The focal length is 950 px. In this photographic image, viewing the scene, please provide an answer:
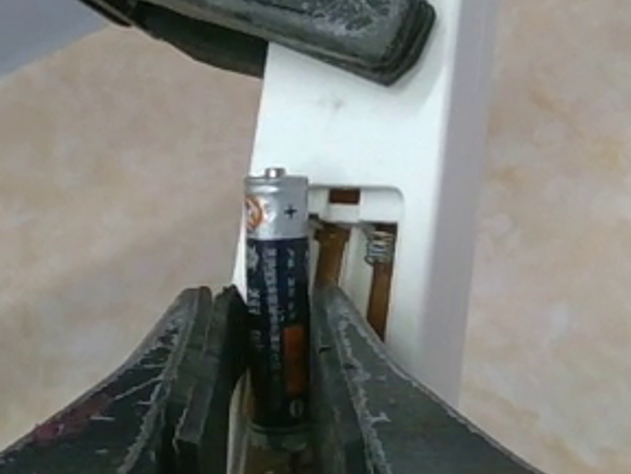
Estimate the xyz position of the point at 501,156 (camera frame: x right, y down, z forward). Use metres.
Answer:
(0.106, -0.047, 0.544)

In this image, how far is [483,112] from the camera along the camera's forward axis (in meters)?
0.157

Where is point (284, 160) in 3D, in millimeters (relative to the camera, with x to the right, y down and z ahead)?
(-5, -13, 156)

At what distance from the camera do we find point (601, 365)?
46.4 centimetres

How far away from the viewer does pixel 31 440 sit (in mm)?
88

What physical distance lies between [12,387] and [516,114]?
326 millimetres

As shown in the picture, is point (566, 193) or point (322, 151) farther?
point (566, 193)

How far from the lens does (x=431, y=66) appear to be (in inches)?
5.80

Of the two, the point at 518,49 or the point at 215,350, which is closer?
the point at 215,350

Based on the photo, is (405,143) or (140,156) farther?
(140,156)

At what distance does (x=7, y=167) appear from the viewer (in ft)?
1.982

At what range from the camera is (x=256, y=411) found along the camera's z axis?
14.1 centimetres

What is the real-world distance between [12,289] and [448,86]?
450mm

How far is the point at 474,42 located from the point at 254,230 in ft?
0.158

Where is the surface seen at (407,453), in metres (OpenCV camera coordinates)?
(0.008, 0.019, 0.086)

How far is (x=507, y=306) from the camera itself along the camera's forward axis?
0.489 m

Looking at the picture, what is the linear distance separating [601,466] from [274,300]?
1.118ft

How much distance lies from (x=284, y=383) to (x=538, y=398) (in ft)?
1.129

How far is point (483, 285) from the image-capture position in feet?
1.638

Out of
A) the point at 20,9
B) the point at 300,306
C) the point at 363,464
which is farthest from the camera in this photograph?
the point at 20,9

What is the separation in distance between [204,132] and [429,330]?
464mm

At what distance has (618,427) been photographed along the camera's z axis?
1.460ft

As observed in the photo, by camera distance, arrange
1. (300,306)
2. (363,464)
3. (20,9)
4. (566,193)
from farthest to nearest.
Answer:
(20,9) → (566,193) → (300,306) → (363,464)
